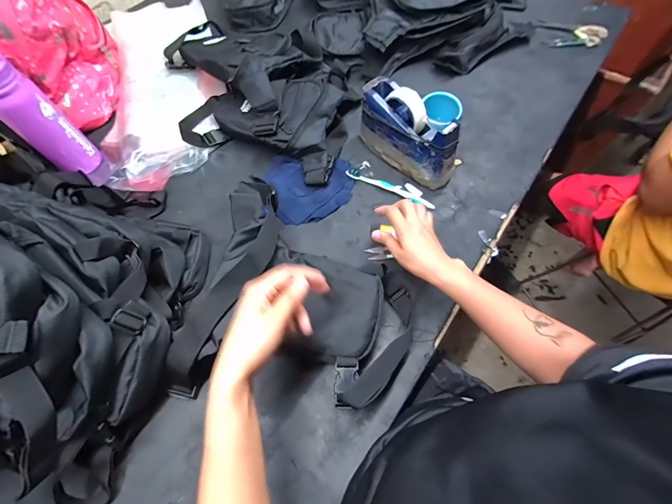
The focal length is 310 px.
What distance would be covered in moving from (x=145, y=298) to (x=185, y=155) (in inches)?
13.70

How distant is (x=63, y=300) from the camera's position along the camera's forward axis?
321mm

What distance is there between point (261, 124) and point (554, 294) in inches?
53.18

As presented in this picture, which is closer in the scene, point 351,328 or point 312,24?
point 351,328

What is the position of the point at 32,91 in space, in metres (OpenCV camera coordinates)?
(-0.506, -0.268, 0.521)

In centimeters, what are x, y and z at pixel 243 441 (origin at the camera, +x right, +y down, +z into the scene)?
(-8.2, 16.7, 27.6)

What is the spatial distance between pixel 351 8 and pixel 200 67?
473 mm

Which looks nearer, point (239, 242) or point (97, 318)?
point (97, 318)

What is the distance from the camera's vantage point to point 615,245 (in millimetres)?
725

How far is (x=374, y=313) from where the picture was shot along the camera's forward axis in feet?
1.415

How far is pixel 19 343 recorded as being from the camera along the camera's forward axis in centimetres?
27.6

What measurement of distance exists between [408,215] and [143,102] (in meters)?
0.620

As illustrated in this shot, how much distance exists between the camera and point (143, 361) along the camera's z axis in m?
0.376

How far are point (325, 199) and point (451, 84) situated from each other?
1.446 feet

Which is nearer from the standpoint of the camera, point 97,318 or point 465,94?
point 97,318

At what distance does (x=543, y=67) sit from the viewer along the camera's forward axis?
2.501 ft

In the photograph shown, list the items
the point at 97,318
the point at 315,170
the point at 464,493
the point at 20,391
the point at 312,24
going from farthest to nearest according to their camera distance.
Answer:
the point at 312,24
the point at 315,170
the point at 97,318
the point at 20,391
the point at 464,493

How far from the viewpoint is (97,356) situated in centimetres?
33.7

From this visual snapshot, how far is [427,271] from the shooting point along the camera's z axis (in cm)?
42.7

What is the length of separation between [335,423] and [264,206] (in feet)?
1.062

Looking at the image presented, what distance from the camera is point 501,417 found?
237mm

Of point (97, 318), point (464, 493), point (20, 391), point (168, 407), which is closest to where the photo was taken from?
point (464, 493)

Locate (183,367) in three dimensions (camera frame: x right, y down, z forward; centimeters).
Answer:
(-19.5, 14.8, 40.0)
